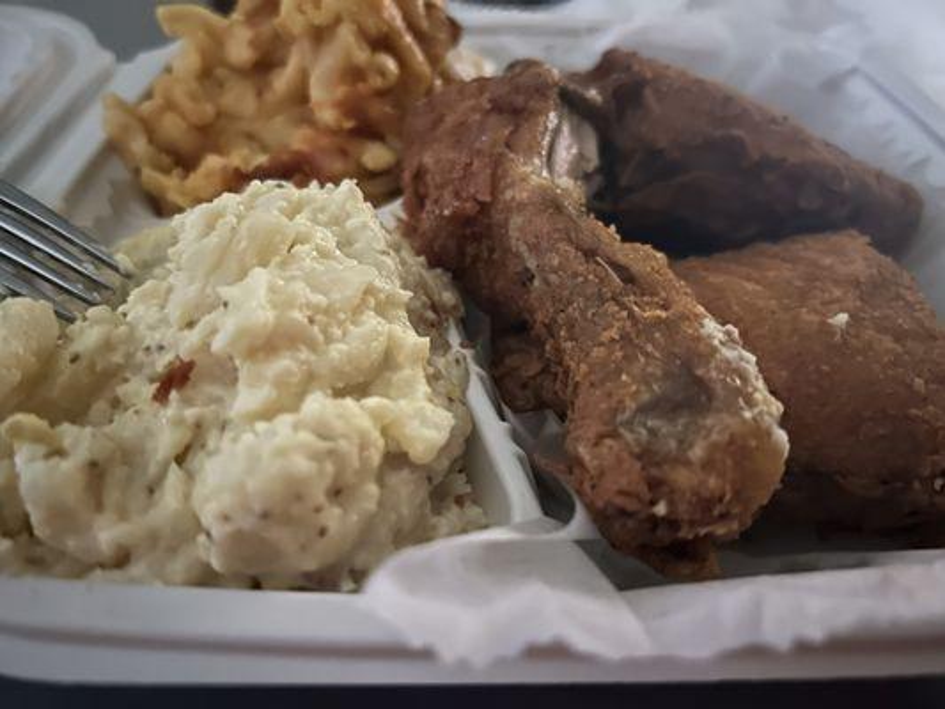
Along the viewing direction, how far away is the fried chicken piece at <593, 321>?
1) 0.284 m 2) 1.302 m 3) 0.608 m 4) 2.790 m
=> 1)
